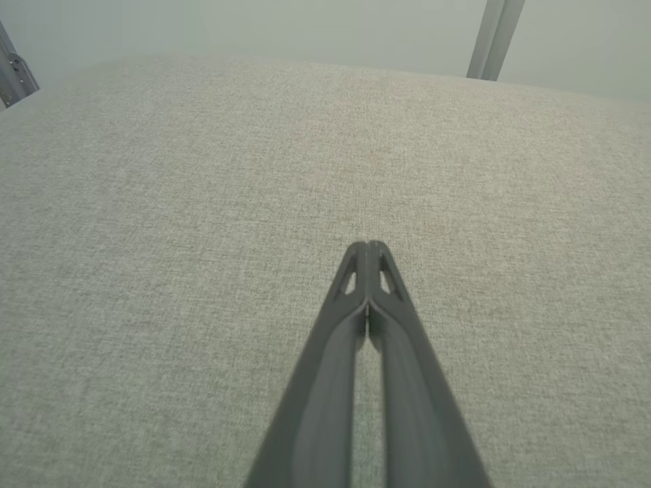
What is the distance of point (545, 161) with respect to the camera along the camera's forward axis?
0.223 m

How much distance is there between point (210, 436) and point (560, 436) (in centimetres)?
13.2

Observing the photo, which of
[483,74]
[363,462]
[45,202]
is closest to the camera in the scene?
[363,462]

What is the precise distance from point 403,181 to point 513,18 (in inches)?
23.17

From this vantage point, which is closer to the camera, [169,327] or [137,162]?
[169,327]

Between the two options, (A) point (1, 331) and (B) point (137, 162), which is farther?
(B) point (137, 162)

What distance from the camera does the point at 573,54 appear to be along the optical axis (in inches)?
22.59

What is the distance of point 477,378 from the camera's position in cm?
13.2

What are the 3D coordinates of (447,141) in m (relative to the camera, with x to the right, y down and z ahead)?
(0.092, -0.078, 0.239)

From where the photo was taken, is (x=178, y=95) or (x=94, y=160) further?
(x=178, y=95)

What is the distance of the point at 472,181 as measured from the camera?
0.677 ft

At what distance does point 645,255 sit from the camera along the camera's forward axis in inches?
6.55

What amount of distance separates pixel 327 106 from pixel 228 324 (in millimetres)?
202

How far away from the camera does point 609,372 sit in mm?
130

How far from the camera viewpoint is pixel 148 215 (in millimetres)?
190

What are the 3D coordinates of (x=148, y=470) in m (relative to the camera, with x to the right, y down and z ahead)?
(-0.061, 0.078, 0.119)

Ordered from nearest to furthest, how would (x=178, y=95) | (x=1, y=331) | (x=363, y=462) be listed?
(x=363, y=462), (x=1, y=331), (x=178, y=95)

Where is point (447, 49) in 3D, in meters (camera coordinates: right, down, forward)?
(0.235, -0.377, 0.600)

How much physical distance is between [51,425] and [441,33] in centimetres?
72.2

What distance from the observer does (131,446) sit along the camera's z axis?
0.123 meters

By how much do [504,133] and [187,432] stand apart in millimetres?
280

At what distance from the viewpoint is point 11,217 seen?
0.192 m

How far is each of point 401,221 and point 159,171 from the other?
154mm
